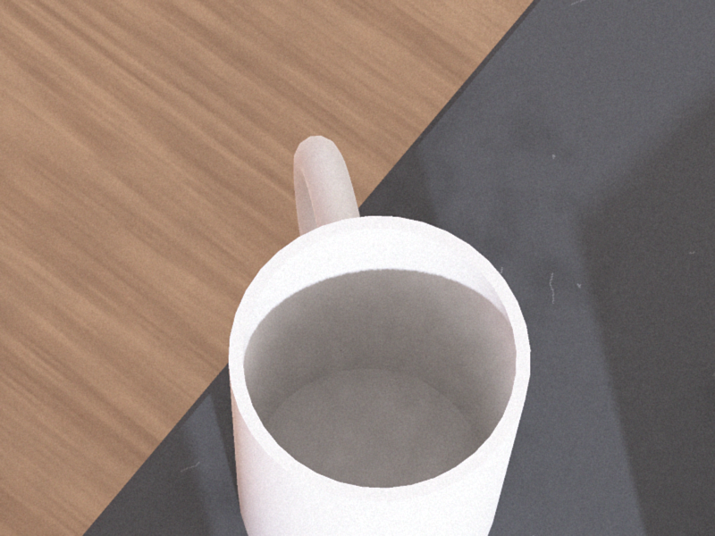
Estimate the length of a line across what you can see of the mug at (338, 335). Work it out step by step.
True size ≈ 6.5 cm
Edge pixels: (231, 335), (527, 335)
Apparent size = 527 - 231 = 296 px
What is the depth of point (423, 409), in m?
0.68
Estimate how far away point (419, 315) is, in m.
0.64
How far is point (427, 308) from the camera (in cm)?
62.9
